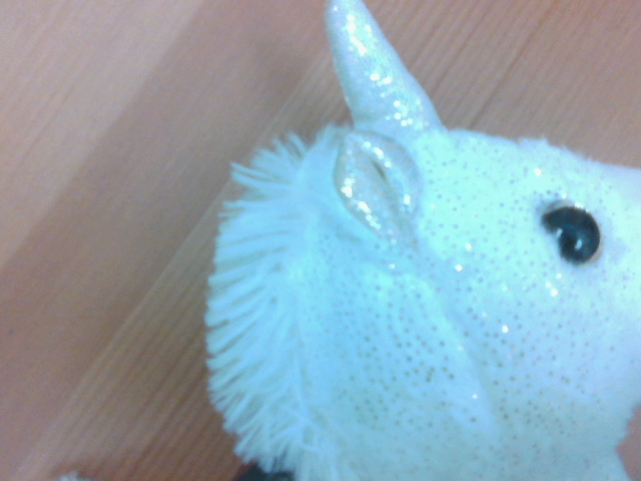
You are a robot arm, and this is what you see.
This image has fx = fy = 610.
depth from camera for the spot at 1,218
Roughly is fine.
142 millimetres
depth from camera for the spot at 2,173
Roughly is fine.
142 millimetres
depth from camera for the spot at 298,80
Roughly is fine.
147 millimetres
